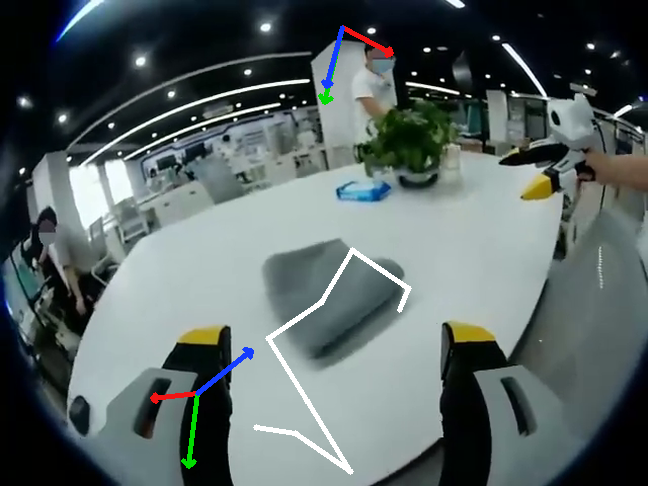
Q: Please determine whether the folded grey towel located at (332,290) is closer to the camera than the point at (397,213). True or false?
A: true
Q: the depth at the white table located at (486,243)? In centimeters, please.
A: 36.9 centimeters
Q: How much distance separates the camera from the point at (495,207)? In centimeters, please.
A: 50.4 centimeters
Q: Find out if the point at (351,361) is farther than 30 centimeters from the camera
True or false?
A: false
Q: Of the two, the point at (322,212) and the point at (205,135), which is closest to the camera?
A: the point at (322,212)
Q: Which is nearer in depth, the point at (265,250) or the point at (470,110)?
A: the point at (265,250)
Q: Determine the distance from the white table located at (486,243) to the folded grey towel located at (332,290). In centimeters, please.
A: 34.0 centimeters
